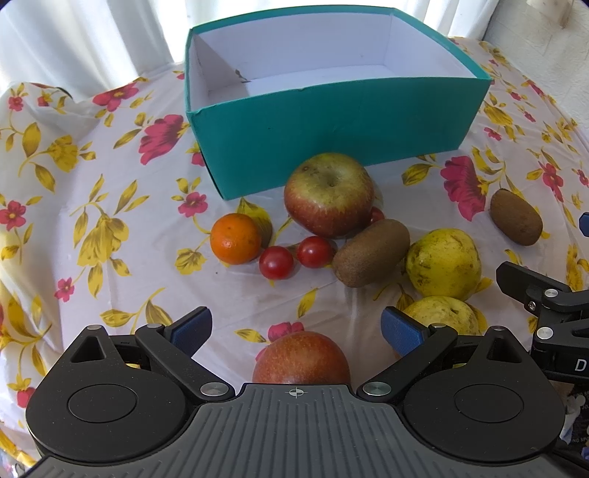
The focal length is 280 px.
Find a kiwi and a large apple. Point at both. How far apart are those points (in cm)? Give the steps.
Kiwi: pixel (371, 254), depth ≈ 18.8 cm
Large apple: pixel (330, 191), depth ≈ 19.2 cm
Offset in the image plane ≈ 5.3 cm
Depth offset = 19.2 − 18.8 = 0.4 cm
Distance = √(offset in the image plane² + depth offset²) = √(5.3² + 0.4²) = 5.3 cm
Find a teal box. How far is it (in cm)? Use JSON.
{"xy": [281, 105], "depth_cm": 17.2}
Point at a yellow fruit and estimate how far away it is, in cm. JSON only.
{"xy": [442, 264], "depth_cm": 16.8}
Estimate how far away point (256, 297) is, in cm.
21.7
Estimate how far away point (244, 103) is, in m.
0.163
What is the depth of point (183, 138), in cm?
29.7
